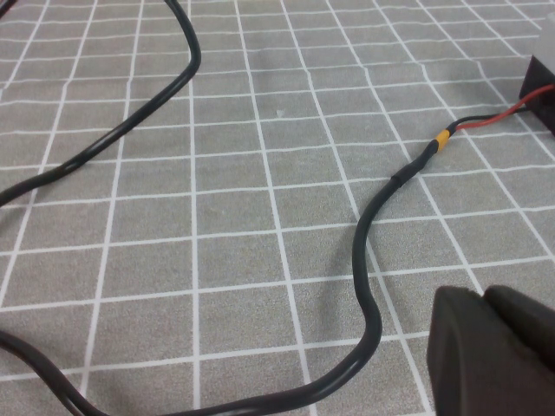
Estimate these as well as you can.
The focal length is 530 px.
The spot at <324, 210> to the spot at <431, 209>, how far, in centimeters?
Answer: I'd say 6 cm.
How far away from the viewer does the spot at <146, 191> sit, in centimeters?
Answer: Roughly 33 cm from the viewpoint.
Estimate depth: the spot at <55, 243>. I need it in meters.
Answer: Around 0.30 m.
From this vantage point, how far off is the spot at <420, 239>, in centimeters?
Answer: Looks like 29 cm.
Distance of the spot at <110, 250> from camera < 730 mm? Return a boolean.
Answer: True
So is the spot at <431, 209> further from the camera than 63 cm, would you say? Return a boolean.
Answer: False
